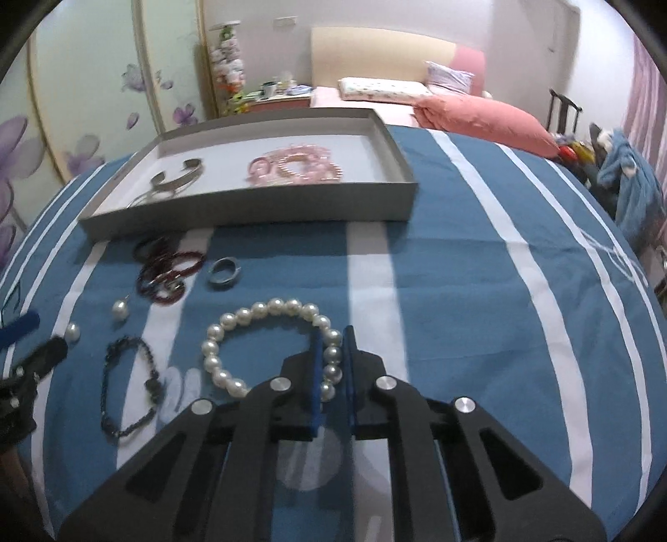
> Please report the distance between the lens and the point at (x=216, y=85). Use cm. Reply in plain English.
Roughly 149.6 cm.
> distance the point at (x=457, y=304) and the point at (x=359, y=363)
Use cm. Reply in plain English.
About 8.6 cm, straight-line.
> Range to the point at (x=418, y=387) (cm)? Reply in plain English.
Around 11.1 cm.
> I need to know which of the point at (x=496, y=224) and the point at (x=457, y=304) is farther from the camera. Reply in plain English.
The point at (x=496, y=224).
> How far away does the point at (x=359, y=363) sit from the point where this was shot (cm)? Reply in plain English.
Somewhere near 8.6 cm.
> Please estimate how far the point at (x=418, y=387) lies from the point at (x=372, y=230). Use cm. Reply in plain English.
I get 11.2 cm.
